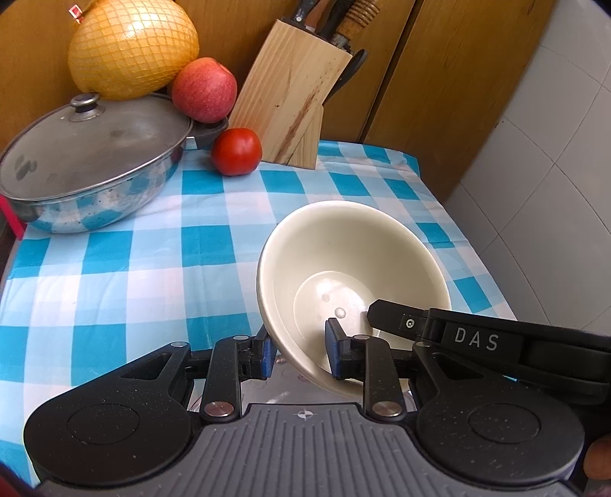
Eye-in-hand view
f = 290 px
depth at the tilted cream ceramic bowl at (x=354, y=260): 18.4 cm
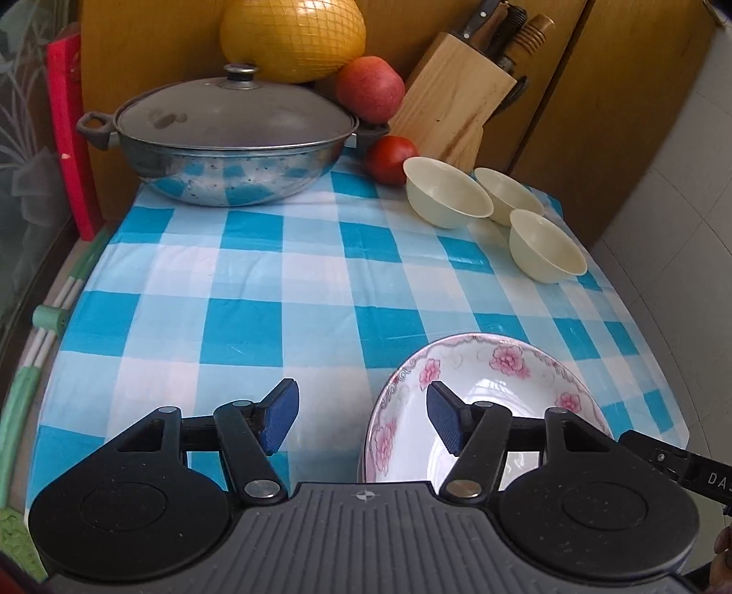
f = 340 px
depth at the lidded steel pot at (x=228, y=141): 23.2 cm
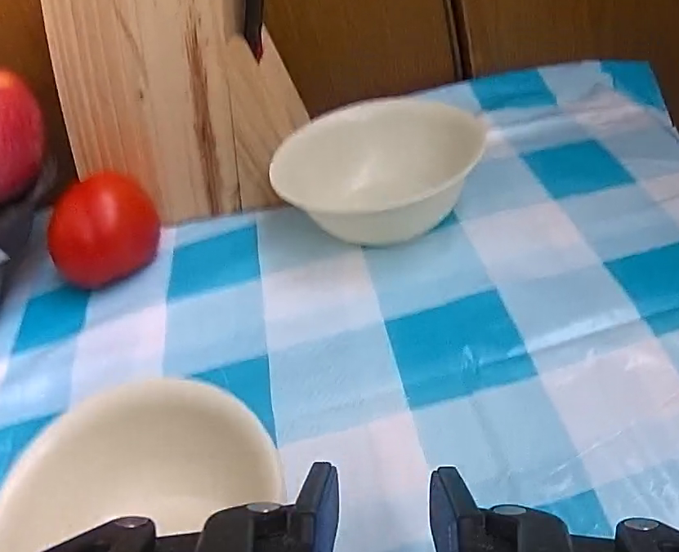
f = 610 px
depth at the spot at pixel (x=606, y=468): 20.0 cm
